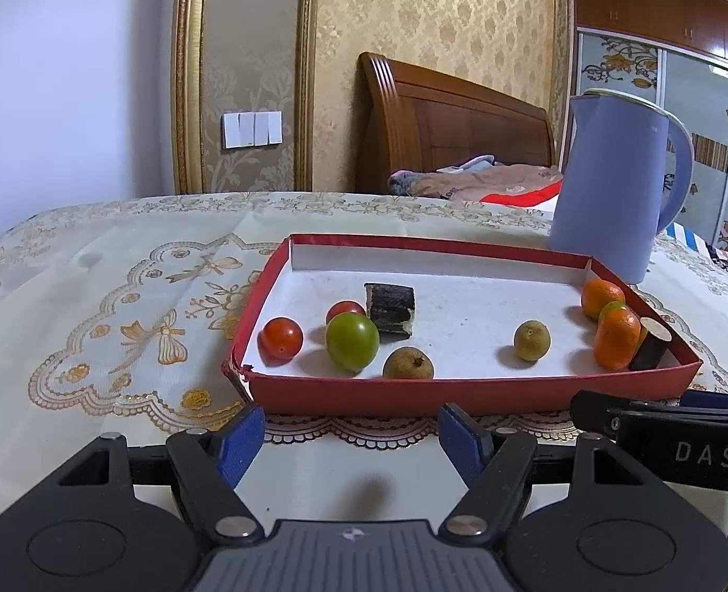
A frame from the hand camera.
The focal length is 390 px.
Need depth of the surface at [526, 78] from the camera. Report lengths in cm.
207.4 centimeters

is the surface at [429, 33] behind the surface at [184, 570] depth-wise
Yes

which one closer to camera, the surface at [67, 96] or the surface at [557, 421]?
The surface at [557, 421]

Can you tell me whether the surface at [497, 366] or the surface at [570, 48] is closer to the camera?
The surface at [497, 366]

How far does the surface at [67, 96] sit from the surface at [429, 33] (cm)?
132.8 centimeters

